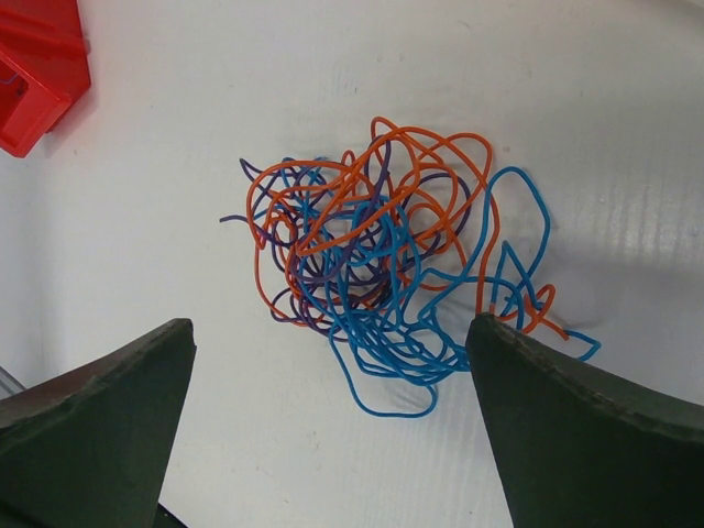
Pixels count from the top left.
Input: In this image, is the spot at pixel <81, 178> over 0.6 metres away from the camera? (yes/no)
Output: No
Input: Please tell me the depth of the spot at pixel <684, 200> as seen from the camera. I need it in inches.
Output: Around 6.1 inches.
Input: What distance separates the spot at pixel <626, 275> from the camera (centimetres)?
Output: The camera is 16.6 centimetres from the spot at pixel <626, 275>.
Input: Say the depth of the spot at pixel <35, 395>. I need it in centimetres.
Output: The depth is 8.3 centimetres.
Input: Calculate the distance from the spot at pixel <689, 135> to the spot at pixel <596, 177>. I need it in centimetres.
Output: That's roughly 2.8 centimetres.
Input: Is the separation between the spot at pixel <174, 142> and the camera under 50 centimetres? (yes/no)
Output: Yes
